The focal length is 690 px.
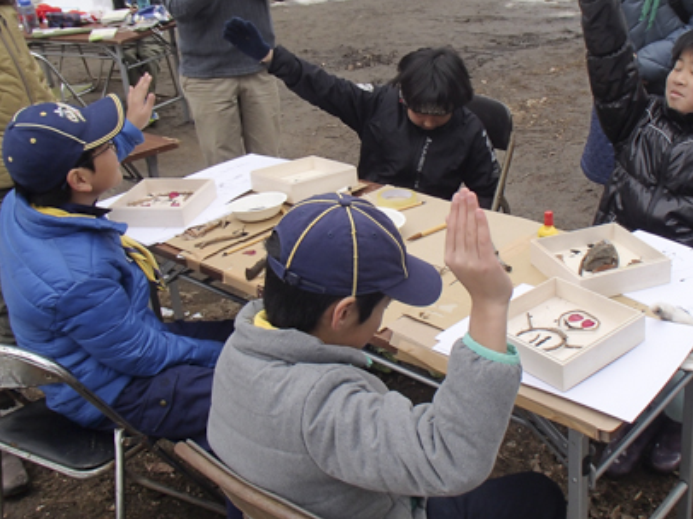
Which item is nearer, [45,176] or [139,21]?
[45,176]

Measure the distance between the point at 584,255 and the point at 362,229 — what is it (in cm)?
105

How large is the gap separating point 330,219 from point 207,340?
1331mm

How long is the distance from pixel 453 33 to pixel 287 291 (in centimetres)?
819

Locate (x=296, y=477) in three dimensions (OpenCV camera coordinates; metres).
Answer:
(-0.09, 0.41, 1.36)

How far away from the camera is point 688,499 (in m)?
2.30

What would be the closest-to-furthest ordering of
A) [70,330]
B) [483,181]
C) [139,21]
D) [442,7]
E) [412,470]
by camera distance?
1. [412,470]
2. [70,330]
3. [483,181]
4. [139,21]
5. [442,7]

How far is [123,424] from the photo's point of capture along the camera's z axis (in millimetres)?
2152

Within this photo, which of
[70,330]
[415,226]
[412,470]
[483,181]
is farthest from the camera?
[483,181]

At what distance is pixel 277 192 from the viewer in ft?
9.69

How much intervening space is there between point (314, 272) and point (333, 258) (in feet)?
0.15

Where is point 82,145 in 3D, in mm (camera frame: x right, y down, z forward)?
(-821, -357, 2227)

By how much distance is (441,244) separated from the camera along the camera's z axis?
246cm

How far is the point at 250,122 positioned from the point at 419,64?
1425 millimetres

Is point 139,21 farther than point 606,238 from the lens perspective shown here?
Yes

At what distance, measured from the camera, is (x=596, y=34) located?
103 inches

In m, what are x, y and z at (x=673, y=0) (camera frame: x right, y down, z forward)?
(1.54, -1.22, 3.09)

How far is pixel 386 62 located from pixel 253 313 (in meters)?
6.91

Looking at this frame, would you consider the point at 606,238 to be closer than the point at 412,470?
No

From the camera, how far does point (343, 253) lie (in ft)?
4.36

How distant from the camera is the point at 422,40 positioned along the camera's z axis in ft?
28.3

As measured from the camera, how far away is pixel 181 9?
3.63 metres

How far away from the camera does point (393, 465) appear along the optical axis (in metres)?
1.25
